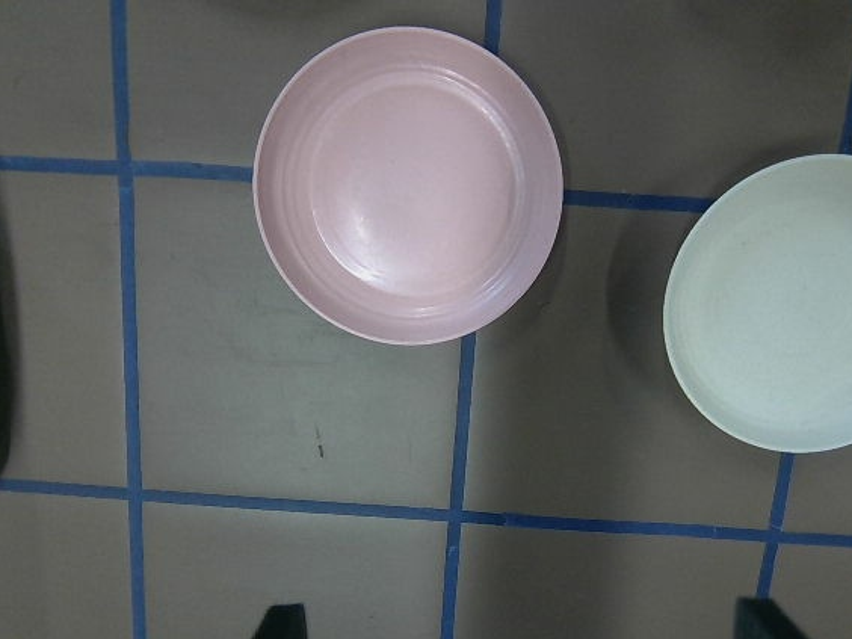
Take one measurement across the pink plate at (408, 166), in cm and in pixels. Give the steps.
True span ~ 19.8 cm
Edges: (254, 185), (561, 185)
Span in the image = 561 - 254 = 307 px
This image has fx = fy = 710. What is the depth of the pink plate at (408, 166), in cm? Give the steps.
Depth = focal length * true span / span in the image = 710 * 19.8 / 307 = 45.8 cm
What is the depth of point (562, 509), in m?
0.524
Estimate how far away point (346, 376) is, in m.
0.502
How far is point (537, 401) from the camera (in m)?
0.505
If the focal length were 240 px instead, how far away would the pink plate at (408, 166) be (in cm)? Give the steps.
Depth = focal length * true span / span in the image = 240 * 19.8 / 307 = 15.5 cm
